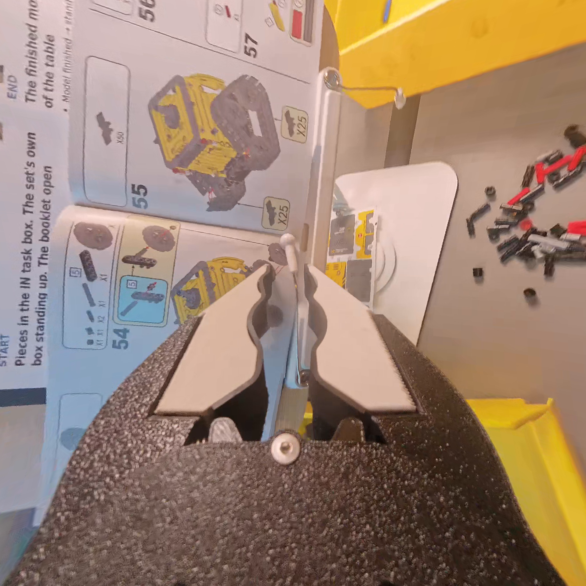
How far does the open instruction booklet at <190, 142> lie from the point of view of this shot?
a. 0.29 m b. 0.14 m
-> b
What's the distance to the point at <125, 366> from the camera position?
a. 0.13 m b. 0.24 m
-> a
Would you say the point at <396, 415> is behind the point at <88, 32>, depth-wise, from the camera's view?
a. Yes b. No
-> b
How far from the camera would you say the point at <555, 396> is?
a. 0.10 m b. 0.28 m c. 0.19 m d. 0.14 m
-> c
